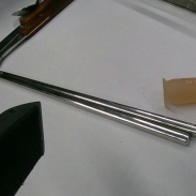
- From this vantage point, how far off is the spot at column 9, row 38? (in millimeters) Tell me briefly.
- Somewhere near 293 mm.
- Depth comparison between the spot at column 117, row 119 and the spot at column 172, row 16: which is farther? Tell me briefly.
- Farther: the spot at column 172, row 16
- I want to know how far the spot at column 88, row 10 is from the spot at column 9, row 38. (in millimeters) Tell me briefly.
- ~102 mm
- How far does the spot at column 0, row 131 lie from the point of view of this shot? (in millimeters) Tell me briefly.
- The spot at column 0, row 131 sits about 72 mm away.
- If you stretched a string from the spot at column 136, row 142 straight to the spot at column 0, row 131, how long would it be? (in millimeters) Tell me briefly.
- That's roughly 101 mm.
